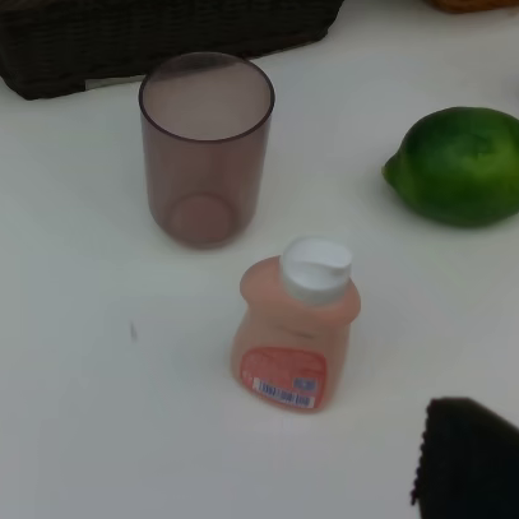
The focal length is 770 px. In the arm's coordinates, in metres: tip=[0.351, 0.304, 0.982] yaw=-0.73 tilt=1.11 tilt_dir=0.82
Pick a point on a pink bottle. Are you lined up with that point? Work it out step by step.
Pink bottle: at (296, 328)
Going straight down, the gripper lands: below the picture
Offset right in the picture: about 0.067 m
Offset up in the picture: about 0.128 m
Picture right, in the arm's axes = (cos(yaw), sin(yaw)) = (cos(-0.73), sin(-0.73)) = (0.745, -0.667)
Picture up, in the arm's axes = (-sin(yaw), cos(yaw)) = (0.667, 0.745)
Move = offset right * picture right + offset up * picture up = 0.067 * (0.745, -0.667) + 0.128 * (0.667, 0.745) = (0.135, 0.051) m
Goal = tip + move = (0.351, 0.304) + (0.135, 0.051) = (0.486, 0.355) m
Length of the move = sqrt(0.135^2 + 0.051^2) = 0.144 m
Lined up (within 0.02 m)? 0.144 >= 0.02, so no
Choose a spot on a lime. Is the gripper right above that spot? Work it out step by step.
Lime: at (471, 166)
Going straight down, the gripper lands: below the picture
Offset right in the picture: about 0.179 m
Offset up in the picture: about 0.246 m
Picture right, in the arm's axes = (cos(yaw), sin(yaw)) = (cos(-0.73), sin(-0.73)) = (0.745, -0.667)
Picture up, in the arm's axes = (-sin(yaw), cos(yaw)) = (0.667, 0.745)
Move = offset right * picture right + offset up * picture up = 0.179 * (0.745, -0.667) + 0.246 * (0.667, 0.745) = (0.297, 0.064) m
Goal = tip + move = (0.351, 0.304) + (0.297, 0.064) = (0.648, 0.368) m
Length of the move = sqrt(0.297^2 + 0.064^2) = 0.304 m
Lined up (within 0.02 m)? 0.304 >= 0.02, so no
